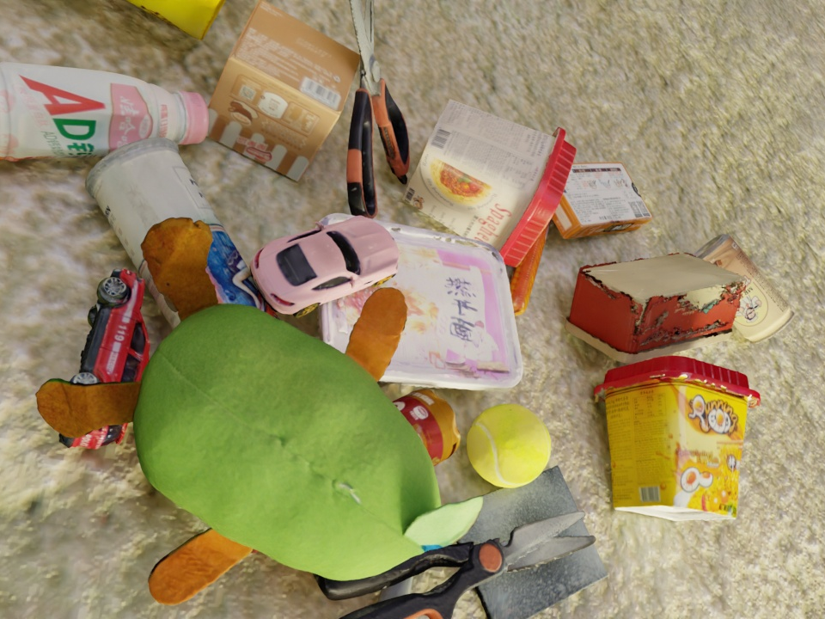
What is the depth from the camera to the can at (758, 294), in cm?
86.7
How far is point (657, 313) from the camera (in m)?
0.712
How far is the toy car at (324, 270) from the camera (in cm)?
56.3
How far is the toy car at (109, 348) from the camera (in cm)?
51.1
